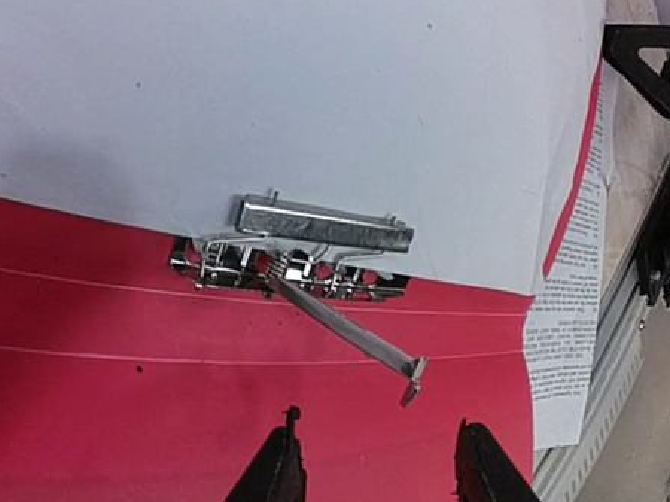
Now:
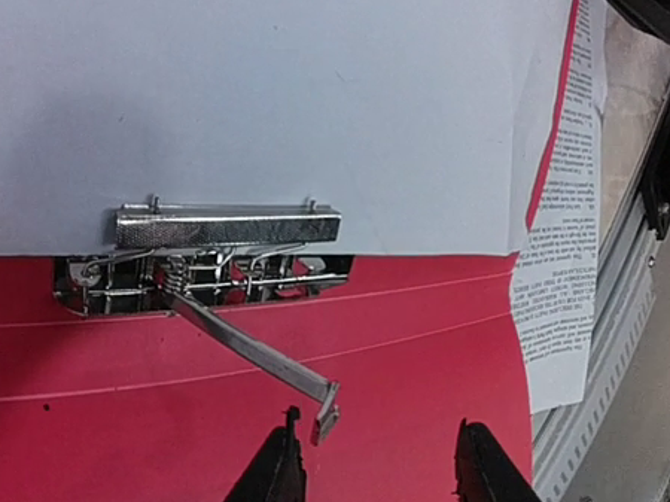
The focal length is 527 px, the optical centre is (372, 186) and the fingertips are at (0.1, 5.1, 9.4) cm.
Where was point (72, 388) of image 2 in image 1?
[165, 355]
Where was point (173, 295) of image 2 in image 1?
[275, 276]
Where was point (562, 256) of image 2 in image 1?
[567, 308]
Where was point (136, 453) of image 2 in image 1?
[209, 427]
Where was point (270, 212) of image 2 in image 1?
[362, 219]
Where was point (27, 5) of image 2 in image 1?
[190, 10]
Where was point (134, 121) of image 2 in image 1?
[263, 128]
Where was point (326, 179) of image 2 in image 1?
[403, 203]
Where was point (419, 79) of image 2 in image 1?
[476, 130]
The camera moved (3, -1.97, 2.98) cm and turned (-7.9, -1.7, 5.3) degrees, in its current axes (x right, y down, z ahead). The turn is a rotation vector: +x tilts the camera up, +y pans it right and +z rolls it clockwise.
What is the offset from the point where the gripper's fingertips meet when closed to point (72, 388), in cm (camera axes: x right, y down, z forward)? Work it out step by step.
Match in image 1: (165, 355)
Lens distortion: too large to triangulate
Depth: about 12.1 cm
Right of the camera: about -8.2 cm
Down from the camera: about 5.5 cm
Offset = (right, down, depth) - fingertips = (-8.2, 5.5, 12.1) - (0.1, 5.1, 9.4) = (-8.3, 0.4, 2.7) cm
Between the fingers? no
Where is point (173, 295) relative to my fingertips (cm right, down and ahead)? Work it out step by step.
Match in image 1: (275, 276)
Lens distortion: too large to triangulate
Depth: about 13.0 cm
Right of the camera: about -5.2 cm
Down from the camera: about 2.9 cm
Offset = (right, down, depth) - fingertips = (-5.2, 2.9, 13.0) - (0.1, 5.1, 9.4) = (-5.3, -2.2, 3.6) cm
Between the fingers? no
